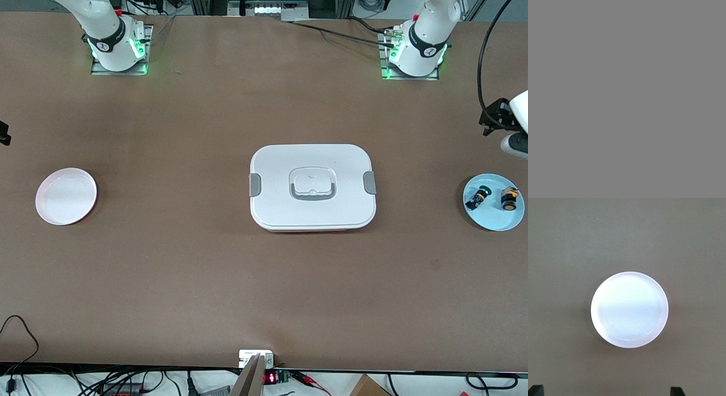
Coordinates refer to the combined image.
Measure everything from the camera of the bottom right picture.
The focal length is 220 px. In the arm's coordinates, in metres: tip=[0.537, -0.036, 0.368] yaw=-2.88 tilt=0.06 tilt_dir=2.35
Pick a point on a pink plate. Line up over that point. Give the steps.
Pink plate: pixel (629, 309)
Spot straight below the gripper: (612, 313)
Error right in the image ~ 0.042 m
Error up in the image ~ 0.007 m
Image right, in the arm's axes = (cos(yaw), sin(yaw)) = (cos(-2.88), sin(-2.88)) = (-0.966, -0.259)
Image up, in the arm's axes = (-sin(yaw), cos(yaw)) = (0.259, -0.966)
Move = error right * image right + error up * image up = 0.042 * (-0.966, -0.259) + 0.007 * (0.259, -0.966) = (-0.039, -0.018) m
New position = tip + move = (0.537, -0.036) + (-0.039, -0.018) = (0.498, -0.054) m
Distance to move = sqrt((-0.039)**2 + (-0.018)**2) = 0.043 m
Already lined up (within 0.02 m)? 0.043 >= 0.02, so no
